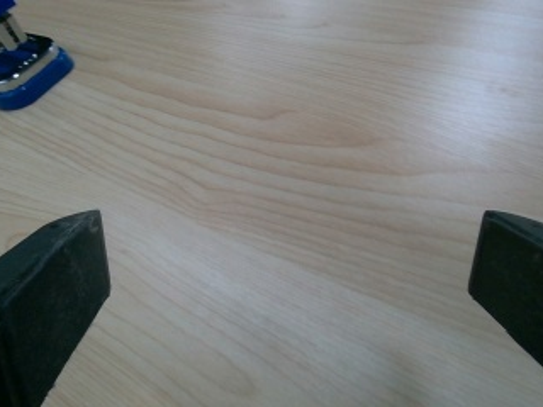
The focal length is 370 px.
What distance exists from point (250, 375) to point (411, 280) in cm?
6.9

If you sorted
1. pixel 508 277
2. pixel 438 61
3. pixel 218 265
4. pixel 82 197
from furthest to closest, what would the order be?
1. pixel 438 61
2. pixel 82 197
3. pixel 218 265
4. pixel 508 277

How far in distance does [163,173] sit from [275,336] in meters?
0.10

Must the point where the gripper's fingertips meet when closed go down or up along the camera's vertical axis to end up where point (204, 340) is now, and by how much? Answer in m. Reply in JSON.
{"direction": "down", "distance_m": 0.042}

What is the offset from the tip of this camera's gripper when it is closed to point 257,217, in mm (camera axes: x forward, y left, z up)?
(48, 11, 0)

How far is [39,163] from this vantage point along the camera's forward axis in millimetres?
188

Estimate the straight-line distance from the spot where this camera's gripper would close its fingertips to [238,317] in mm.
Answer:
44

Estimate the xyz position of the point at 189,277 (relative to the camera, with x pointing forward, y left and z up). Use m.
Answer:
(0.144, 0.033, -0.029)

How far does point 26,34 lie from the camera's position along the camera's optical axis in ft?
0.77

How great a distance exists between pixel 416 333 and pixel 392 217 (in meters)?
0.05

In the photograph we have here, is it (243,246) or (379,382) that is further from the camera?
(243,246)

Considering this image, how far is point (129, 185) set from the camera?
0.17 meters

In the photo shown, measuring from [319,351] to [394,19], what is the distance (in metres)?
0.23

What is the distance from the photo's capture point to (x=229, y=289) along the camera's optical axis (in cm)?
14.1

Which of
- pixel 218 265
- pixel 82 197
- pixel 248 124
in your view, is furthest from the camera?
pixel 248 124

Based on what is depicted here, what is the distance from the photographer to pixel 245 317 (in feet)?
0.44

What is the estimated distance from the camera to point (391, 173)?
174 mm

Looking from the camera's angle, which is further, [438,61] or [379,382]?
[438,61]

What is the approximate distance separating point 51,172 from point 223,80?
0.11 metres

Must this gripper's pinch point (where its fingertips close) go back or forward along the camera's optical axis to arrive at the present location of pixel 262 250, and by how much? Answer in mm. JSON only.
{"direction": "forward", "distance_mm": 38}

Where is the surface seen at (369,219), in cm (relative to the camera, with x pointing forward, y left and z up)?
(15.9, -4.1, -0.7)

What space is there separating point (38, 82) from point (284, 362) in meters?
0.22

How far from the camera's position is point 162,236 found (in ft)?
0.52

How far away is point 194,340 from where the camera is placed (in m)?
0.13

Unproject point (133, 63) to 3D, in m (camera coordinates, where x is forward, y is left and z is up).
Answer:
(0.241, 0.092, 0.093)

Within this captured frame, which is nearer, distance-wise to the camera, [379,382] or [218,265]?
[379,382]

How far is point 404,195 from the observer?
0.543 feet
